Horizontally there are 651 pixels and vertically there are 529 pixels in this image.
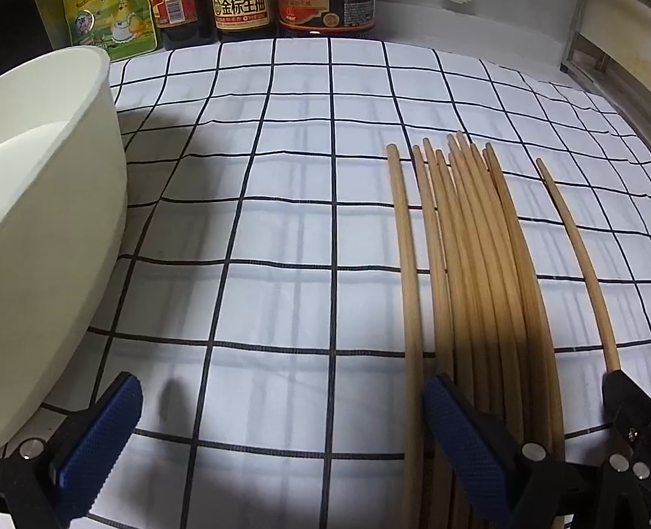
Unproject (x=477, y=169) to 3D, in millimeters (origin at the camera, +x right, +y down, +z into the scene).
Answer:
(94, -58, 195)

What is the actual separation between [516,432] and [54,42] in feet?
1.820

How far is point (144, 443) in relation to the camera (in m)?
0.105

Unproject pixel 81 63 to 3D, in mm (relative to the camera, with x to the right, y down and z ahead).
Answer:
(-140, -123, 146)

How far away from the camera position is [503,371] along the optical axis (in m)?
0.124

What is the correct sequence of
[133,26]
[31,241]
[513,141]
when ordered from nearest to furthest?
1. [31,241]
2. [513,141]
3. [133,26]

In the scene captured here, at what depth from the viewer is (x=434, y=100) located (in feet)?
0.797

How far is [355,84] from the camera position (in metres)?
0.251

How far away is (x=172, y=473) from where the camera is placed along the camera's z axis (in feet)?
0.328

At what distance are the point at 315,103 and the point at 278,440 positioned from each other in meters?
0.216

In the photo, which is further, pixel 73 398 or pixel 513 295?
pixel 513 295

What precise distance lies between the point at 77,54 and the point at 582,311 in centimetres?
31.6

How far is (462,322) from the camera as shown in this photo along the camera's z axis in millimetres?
137

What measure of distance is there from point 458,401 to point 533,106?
279 millimetres

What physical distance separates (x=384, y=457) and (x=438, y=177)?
14.7 cm

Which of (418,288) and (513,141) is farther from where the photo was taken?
(513,141)

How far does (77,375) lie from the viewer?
0.384ft

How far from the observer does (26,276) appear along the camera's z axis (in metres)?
0.075

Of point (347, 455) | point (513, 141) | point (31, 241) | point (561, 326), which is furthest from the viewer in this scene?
point (513, 141)

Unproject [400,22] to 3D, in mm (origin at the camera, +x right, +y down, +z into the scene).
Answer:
(100, -292, 347)

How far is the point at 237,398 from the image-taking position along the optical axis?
0.390 ft

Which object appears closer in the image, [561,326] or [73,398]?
[73,398]

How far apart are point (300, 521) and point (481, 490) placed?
6.1 cm
